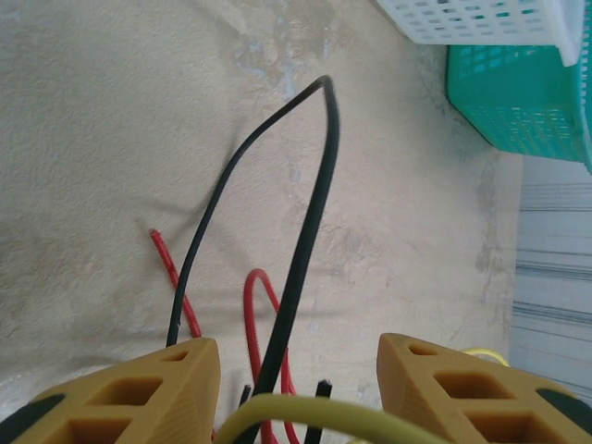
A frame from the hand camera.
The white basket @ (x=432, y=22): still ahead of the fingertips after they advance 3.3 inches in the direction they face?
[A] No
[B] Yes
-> B
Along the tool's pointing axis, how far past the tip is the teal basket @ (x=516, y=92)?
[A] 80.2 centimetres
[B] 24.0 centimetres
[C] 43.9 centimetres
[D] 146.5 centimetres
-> B
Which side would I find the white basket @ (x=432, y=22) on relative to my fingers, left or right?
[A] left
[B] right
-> B
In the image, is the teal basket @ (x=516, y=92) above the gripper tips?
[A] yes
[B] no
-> A
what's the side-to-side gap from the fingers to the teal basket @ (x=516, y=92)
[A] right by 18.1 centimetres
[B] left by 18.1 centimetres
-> A
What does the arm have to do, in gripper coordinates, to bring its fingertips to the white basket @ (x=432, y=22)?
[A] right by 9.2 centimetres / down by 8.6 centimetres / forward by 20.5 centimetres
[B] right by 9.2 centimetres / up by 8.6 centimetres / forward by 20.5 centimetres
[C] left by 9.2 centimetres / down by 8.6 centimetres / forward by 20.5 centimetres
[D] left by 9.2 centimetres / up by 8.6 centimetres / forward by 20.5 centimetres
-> B
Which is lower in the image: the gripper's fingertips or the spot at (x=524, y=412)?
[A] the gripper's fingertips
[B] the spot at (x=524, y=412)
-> B
